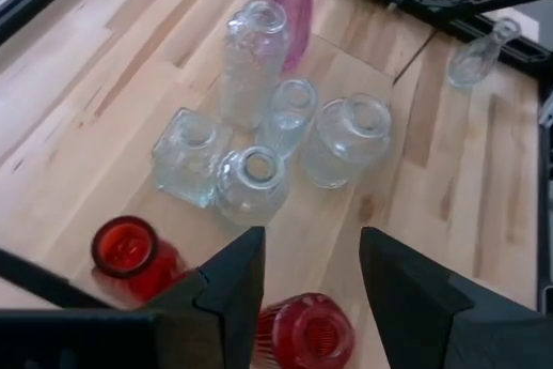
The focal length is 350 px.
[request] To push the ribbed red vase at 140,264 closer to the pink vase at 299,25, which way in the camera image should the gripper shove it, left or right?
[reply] right
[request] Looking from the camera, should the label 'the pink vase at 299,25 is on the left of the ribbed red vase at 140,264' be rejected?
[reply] yes
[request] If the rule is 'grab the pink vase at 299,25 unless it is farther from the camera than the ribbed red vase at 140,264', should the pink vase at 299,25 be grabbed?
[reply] no
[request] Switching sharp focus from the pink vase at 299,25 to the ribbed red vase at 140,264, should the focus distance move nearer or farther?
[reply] nearer
